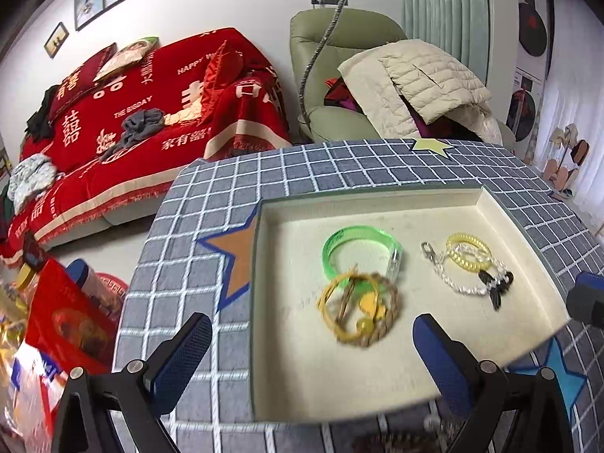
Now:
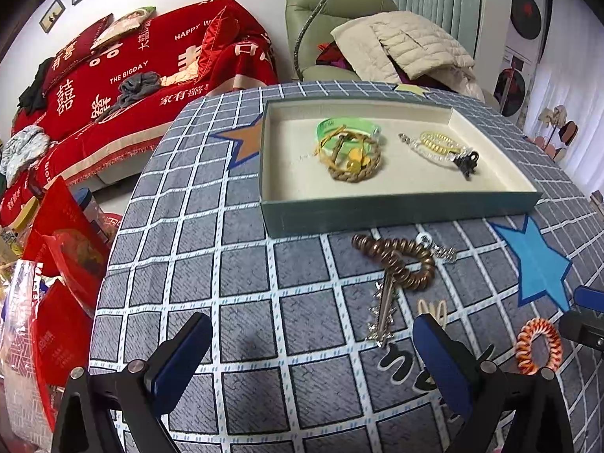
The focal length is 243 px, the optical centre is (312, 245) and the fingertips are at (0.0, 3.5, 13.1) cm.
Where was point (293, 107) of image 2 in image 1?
[294, 206]
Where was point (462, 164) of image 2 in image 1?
[493, 293]
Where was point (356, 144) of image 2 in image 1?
[369, 288]
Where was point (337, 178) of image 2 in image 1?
[344, 342]
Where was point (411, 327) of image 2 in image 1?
out of view
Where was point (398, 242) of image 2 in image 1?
[404, 434]
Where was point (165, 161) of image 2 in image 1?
[151, 276]
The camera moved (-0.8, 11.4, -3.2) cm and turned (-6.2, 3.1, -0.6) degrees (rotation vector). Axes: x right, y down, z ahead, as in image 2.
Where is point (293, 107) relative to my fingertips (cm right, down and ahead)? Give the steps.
In image 1: (294, 206)
Lens distortion: too large to triangulate
Depth by eye ≈ 28.5 cm
Right of the camera ≈ -2.5 cm
Down from the camera ≈ -18.4 cm
Offset = (right, down, depth) - fingertips = (-2.5, -18.4, 28.5) - (0.0, 3.5, 13.1) = (-2.5, -21.9, 15.4) cm
Is that point where the fingertips would close? no
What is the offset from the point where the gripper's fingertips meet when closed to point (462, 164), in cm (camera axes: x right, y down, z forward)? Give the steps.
In image 1: (493, 293)
Lens distortion: too large to triangulate
Depth by eye ≈ 22.2 cm
Right of the camera ≈ 16.6 cm
Down from the camera ≈ -9.0 cm
Offset = (right, down, depth) - fingertips = (16.6, -9.0, 22.2) - (0.0, 3.5, 13.1) = (16.6, -12.5, 9.1) cm
Is that point where the fingertips would close? no
